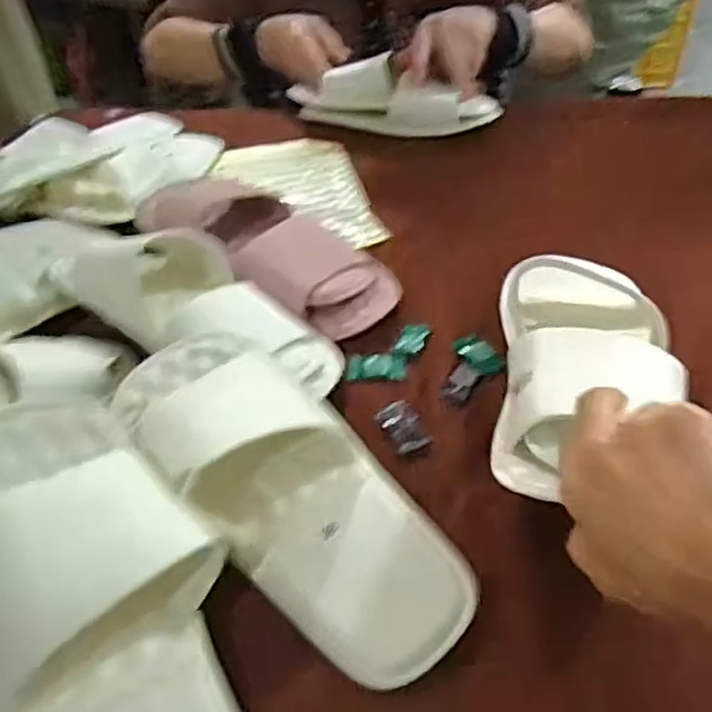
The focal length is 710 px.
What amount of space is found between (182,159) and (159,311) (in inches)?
12.66

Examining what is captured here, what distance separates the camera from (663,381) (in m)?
0.411

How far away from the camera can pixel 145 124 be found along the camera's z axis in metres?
0.846

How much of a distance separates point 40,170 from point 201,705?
44.2cm

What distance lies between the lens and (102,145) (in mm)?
769

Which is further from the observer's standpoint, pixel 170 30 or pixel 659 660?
pixel 170 30

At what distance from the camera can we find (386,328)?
57.9 cm

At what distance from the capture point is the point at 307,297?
0.574 meters

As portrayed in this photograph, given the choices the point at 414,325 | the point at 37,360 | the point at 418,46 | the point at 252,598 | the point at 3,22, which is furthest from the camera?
the point at 3,22

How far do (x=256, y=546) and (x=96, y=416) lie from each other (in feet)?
0.385

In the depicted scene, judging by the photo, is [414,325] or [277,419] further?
[414,325]

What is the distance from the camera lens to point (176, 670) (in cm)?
36.2

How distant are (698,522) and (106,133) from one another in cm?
73.8

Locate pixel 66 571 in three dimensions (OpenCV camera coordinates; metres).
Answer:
(-0.143, 0.107, 0.368)

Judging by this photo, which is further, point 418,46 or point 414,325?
point 418,46

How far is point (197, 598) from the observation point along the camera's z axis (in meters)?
0.373

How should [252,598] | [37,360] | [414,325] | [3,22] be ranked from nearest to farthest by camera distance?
[252,598], [37,360], [414,325], [3,22]

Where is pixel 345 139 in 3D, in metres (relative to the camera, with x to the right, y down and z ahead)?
(-0.011, -0.246, 0.824)

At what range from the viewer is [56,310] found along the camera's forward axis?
0.587 meters

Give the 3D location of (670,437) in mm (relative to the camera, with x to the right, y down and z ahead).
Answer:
(128, 33, 279)

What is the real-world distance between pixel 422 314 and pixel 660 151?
0.428m

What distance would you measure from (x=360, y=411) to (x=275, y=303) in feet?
0.391

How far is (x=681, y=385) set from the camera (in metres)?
0.421
